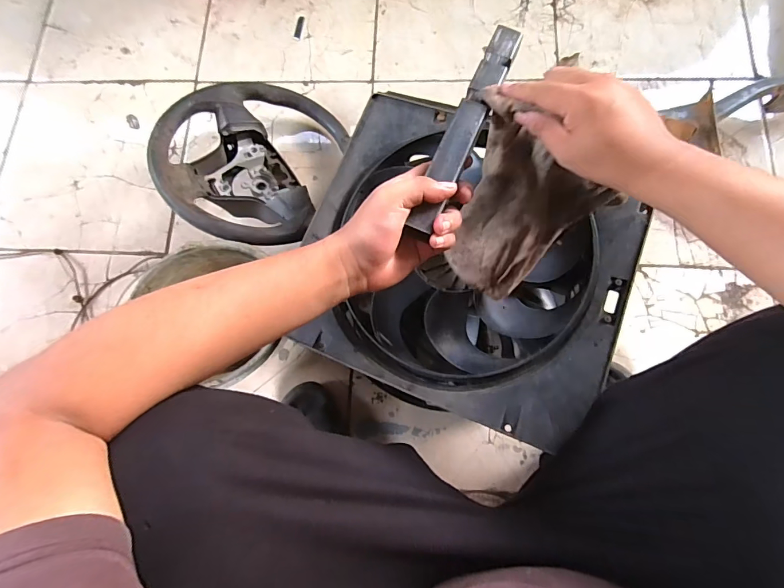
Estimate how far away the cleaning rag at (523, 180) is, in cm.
46.9
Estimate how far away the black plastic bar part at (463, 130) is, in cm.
40.8
